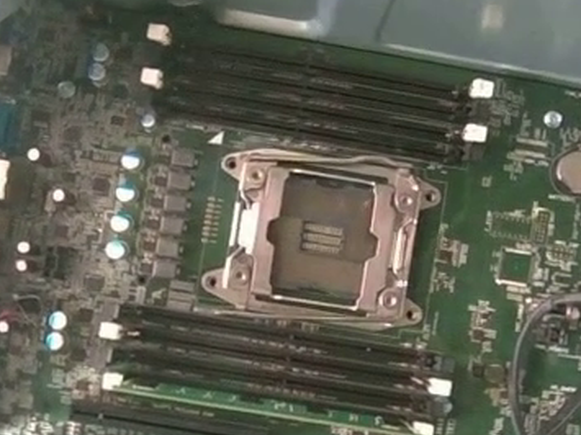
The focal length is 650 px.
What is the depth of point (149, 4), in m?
0.291
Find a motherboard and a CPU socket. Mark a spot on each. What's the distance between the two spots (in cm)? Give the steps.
Motherboard: pixel (277, 252), depth: about 29.9 cm
CPU socket: pixel (323, 228), depth: about 30.0 cm
Difference in the image plane: about 2.4 cm
Depth difference = 30.0 - 29.9 = 0.1 cm
Straight-line distance = sqrt(difference in the image plane^2 + depth difference^2) = sqrt(2.4^2 + 0.1^2) = 2.4 cm
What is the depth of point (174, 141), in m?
0.301
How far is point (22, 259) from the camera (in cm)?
29.5
